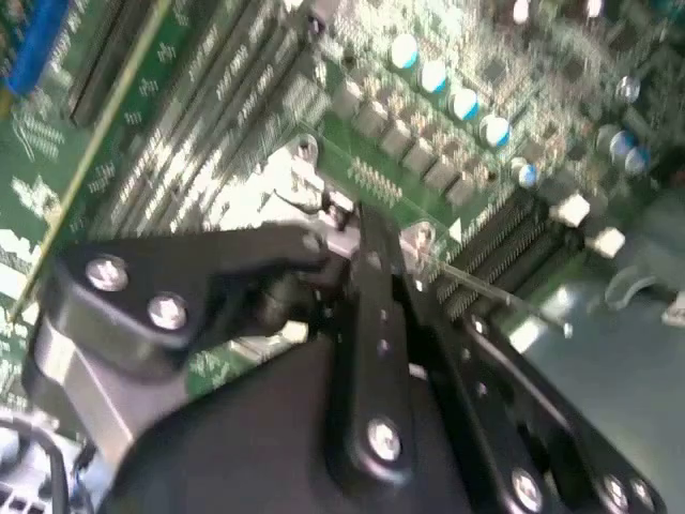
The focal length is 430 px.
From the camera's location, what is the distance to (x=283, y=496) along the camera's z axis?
5.7cm

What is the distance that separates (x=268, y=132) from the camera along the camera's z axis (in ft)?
0.492

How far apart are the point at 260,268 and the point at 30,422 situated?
186 millimetres

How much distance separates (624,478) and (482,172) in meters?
0.105

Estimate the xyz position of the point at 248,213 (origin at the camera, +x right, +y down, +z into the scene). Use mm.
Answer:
(-35, -15, 161)

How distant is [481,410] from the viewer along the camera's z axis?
0.080 m

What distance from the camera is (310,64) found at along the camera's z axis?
0.141 m

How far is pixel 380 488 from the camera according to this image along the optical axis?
59 millimetres

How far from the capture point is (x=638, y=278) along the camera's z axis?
15.3 centimetres

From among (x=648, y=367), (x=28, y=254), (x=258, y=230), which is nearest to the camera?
(x=258, y=230)

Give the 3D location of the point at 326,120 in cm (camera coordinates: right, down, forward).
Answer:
(-0.5, -4.7, 14.9)

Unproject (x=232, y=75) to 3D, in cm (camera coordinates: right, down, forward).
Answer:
(-3.6, -5.9, 14.0)

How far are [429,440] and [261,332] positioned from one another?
52 millimetres

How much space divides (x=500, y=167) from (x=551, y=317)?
2.81 inches

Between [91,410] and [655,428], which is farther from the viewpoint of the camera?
[655,428]

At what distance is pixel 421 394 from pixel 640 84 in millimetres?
137

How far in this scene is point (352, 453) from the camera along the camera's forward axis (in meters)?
0.060

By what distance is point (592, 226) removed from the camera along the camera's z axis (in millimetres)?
151

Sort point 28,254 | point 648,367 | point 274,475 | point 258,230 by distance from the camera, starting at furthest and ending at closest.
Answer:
point 28,254 → point 648,367 → point 258,230 → point 274,475

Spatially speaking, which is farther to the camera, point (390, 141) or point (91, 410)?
point (390, 141)

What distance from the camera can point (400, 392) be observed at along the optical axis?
0.250 ft

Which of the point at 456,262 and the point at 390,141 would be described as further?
the point at 456,262
